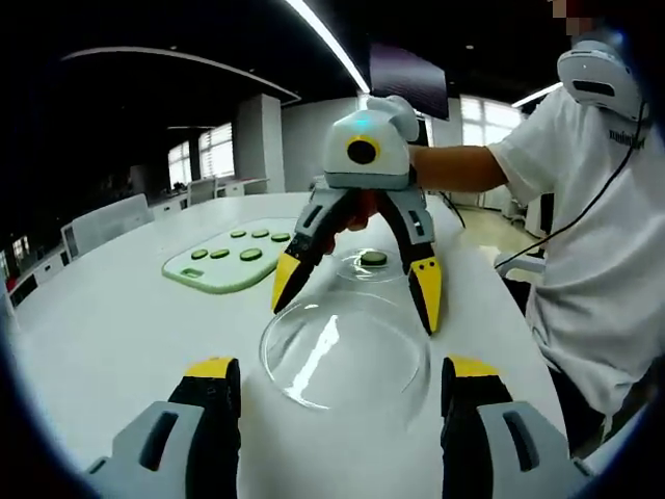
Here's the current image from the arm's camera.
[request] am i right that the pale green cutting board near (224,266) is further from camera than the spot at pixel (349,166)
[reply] Yes
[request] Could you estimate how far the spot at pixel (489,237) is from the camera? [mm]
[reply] 2460
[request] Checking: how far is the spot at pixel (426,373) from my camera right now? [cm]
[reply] 11.4
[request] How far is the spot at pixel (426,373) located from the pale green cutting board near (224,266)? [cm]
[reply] 25.5
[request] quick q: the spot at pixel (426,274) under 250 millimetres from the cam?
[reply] Yes
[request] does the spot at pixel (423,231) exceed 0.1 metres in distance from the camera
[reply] Yes
